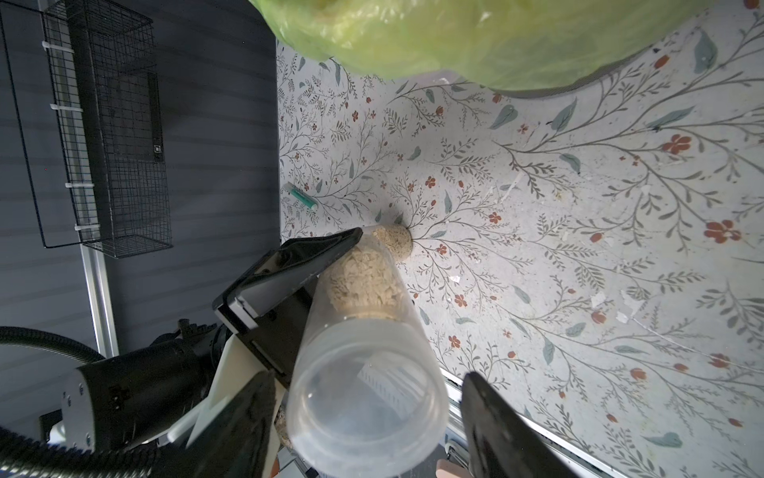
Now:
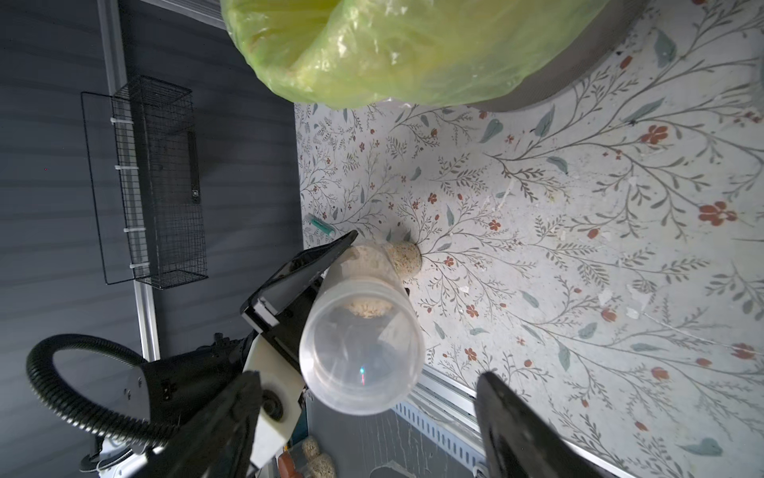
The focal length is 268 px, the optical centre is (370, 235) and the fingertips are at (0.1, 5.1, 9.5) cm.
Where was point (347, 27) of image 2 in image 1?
out of view
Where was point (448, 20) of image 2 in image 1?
out of view
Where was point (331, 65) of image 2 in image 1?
[396, 14]
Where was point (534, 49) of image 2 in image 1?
[632, 36]
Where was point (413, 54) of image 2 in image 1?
[503, 18]
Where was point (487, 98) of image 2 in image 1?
[548, 87]
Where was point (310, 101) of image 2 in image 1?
[323, 57]
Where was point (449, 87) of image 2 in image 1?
[520, 67]
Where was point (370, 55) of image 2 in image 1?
[453, 9]
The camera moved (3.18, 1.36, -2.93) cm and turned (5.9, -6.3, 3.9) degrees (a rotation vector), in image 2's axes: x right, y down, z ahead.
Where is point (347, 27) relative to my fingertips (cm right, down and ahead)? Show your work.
In image 1: out of view, so can't triangulate
Estimated depth ≈ 10.7 cm
Right of the camera ≈ -0.9 cm
Down from the camera ≈ -7.7 cm
Offset = (right, down, depth) - fingertips = (-0.9, -7.7, 10.7) - (0.1, 5.1, 9.5) = (-1.0, -12.8, 1.2) cm
Between the fingers? no
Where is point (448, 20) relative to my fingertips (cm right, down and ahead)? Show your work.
In image 1: out of view, so can't triangulate
Estimated depth ≈ 10.5 cm
Right of the camera ≈ 3.1 cm
Down from the camera ≈ -7.8 cm
Offset = (right, down, depth) - fingertips = (3.1, -7.8, 10.5) - (0.1, 5.1, 9.5) = (3.0, -12.9, 1.0) cm
Between the fingers? no
